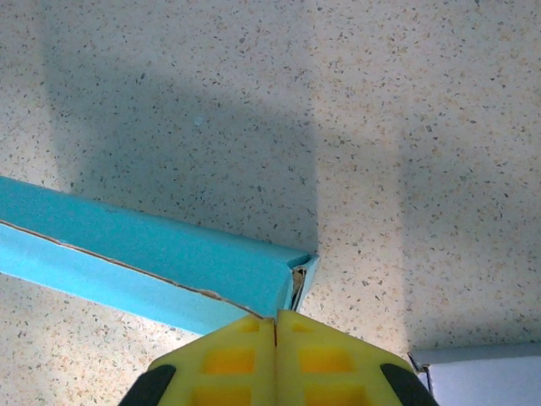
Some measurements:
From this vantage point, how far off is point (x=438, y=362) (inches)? 7.2 in
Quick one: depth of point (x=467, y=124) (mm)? 221 mm
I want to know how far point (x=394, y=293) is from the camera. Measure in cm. 21.6 cm
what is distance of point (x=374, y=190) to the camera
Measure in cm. 22.6 cm
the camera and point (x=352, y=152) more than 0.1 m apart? yes
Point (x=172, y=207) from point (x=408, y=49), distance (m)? 0.206 m
